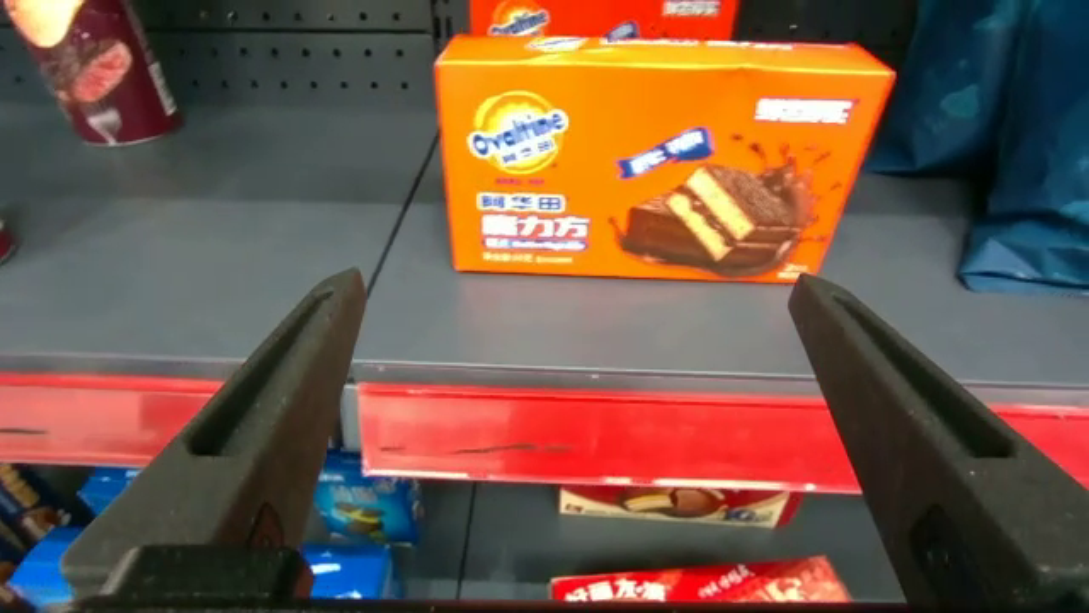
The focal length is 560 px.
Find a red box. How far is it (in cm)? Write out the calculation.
Location: (800, 579)
Endpoints: (553, 579), (839, 579)
Size in pixels = 839 - 553 = 286 px
Actual size ≈ 24.5 cm
Distance = focal length * actual size / size in pixels = 560 * 24.5 / 286 = 48.0 cm
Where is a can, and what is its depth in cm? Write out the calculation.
Location: (85, 36)
Endpoints: (50, 86), (143, 34)
Size in pixels = sqrt((143 - 50)^2 + (86 - 34)^2) = 107 px
Actual size ≈ 6.9 cm
Distance = focal length * actual size / size in pixels = 560 * 6.9 / 107 = 36.1 cm
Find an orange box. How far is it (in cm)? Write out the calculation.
Location: (652, 159)
Endpoints: (444, 152), (859, 165)
Size in pixels = sqrt((859 - 444)^2 + (165 - 152)^2) = 415 px
Actual size ≈ 18.1 cm
Distance = focal length * actual size / size in pixels = 560 * 18.1 / 415 = 24.4 cm
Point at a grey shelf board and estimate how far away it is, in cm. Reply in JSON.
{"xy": [467, 329], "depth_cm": 25.0}
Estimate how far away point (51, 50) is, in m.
0.356
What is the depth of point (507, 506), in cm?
64.0
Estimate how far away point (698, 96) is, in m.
0.226
